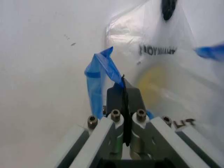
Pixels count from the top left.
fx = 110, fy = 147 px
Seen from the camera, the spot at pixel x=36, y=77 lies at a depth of 0.294 metres.
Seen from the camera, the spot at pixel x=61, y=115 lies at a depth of 0.354 metres.
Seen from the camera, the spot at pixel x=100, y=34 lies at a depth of 0.303 metres.
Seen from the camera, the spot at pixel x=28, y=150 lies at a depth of 0.363 metres.
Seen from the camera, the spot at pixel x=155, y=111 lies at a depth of 0.393 metres.
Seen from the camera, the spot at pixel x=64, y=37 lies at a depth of 0.280 metres.
